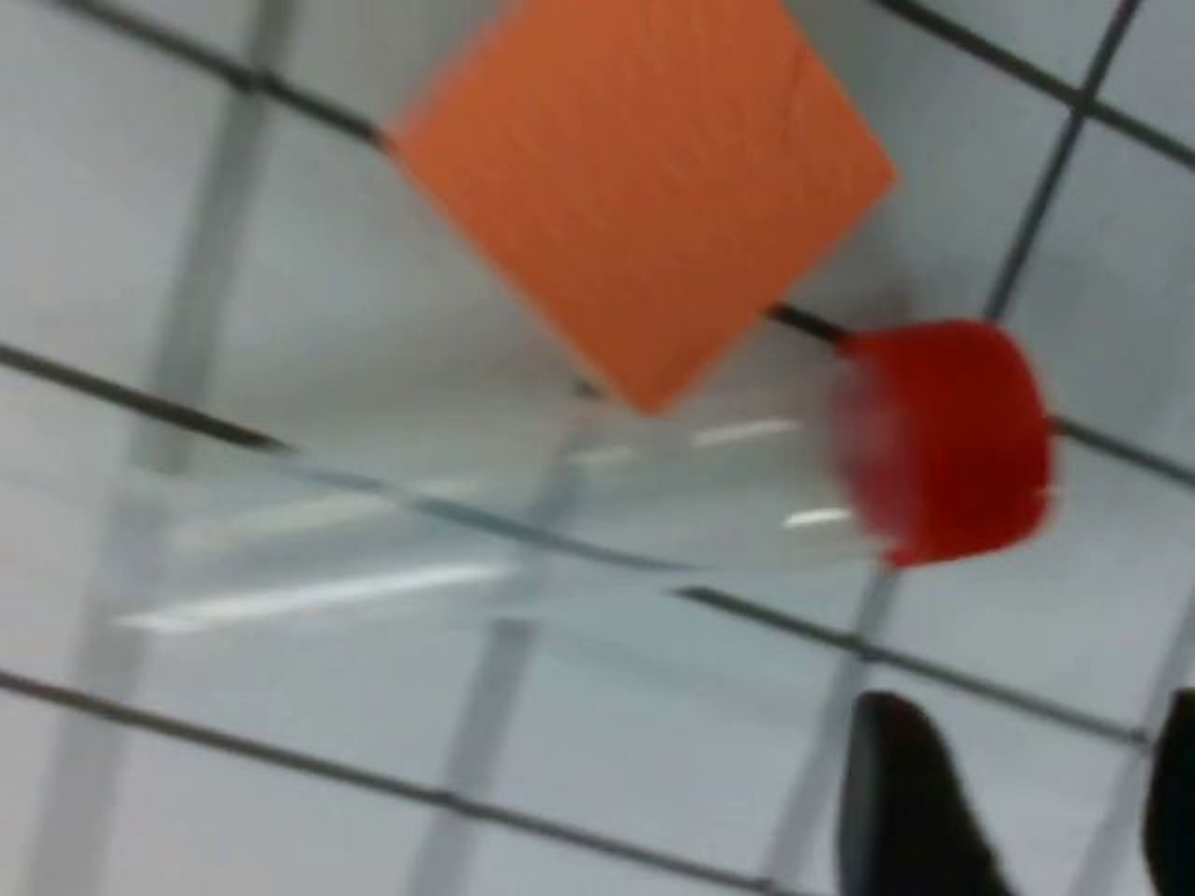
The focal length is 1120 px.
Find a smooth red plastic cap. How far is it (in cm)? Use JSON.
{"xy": [943, 437], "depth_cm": 15.0}
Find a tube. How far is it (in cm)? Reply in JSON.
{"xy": [559, 503], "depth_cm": 15.9}
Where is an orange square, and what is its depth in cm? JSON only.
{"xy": [635, 168], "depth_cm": 13.3}
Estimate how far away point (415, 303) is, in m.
0.15
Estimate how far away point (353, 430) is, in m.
0.15
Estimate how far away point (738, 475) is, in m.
0.16
